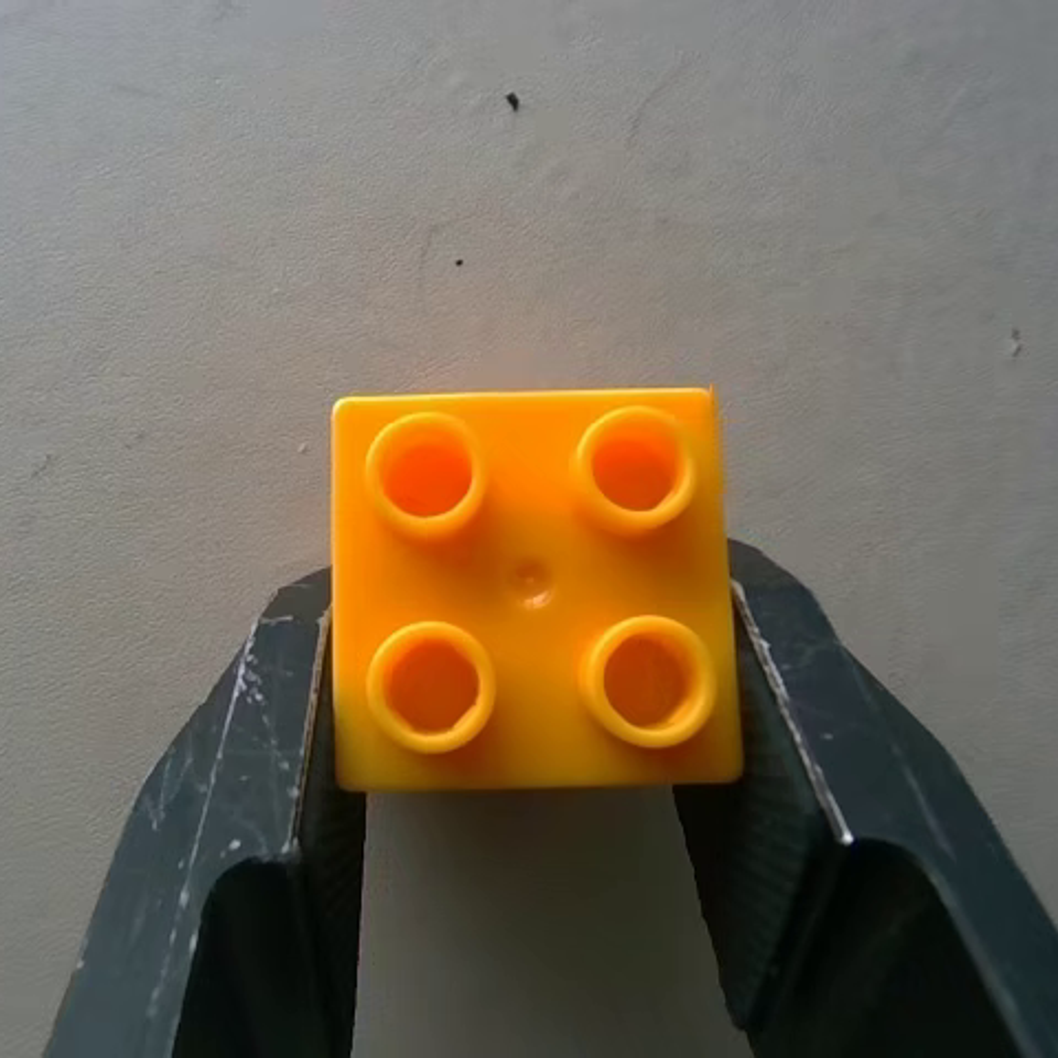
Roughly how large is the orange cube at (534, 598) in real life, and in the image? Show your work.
Physical size ≈ 3.5 cm
Endpoints: (529, 392), (539, 786)
Size in the image = sqrt((539 - 529)^2 + (786 - 392)^2) = 394 px
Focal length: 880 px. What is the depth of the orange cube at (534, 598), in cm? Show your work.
Depth = focal length * physical size / size in the image = 880 * 3.5 / 394 = 7.8 cm
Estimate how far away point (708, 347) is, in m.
0.109
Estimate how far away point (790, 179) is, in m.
0.112
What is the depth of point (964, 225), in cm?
11.1
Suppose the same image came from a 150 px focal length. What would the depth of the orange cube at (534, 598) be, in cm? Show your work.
Depth = focal length * physical size / size in the image = 150 * 3.5 / 394 = 1.3 cm
